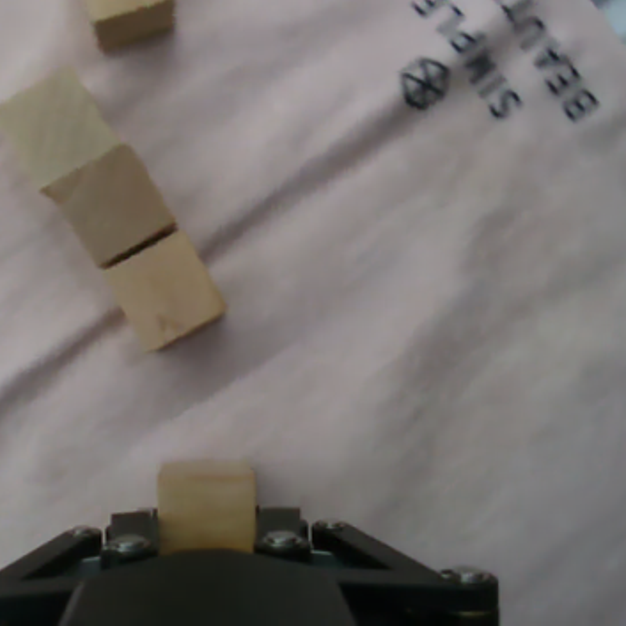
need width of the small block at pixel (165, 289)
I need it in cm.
It measures about 2.9 centimetres.
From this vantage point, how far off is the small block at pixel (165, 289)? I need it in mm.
255 millimetres or so.
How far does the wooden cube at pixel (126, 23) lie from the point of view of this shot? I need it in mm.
About 265 millimetres.
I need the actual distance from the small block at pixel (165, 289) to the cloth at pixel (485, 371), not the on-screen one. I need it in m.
About 0.119 metres.
